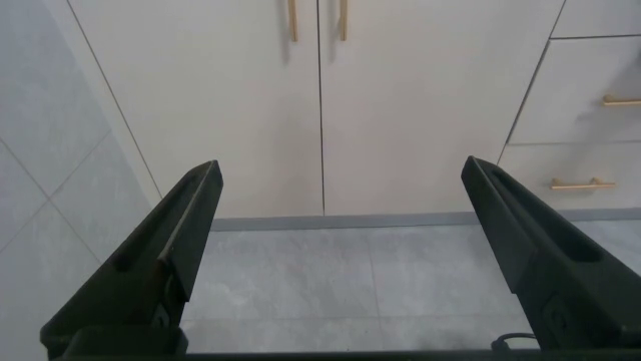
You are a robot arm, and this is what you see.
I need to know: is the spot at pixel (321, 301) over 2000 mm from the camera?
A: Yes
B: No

B

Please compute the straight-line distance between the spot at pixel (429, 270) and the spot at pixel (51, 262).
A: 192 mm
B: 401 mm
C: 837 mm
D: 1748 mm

C

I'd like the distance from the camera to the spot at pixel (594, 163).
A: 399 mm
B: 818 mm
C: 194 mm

B

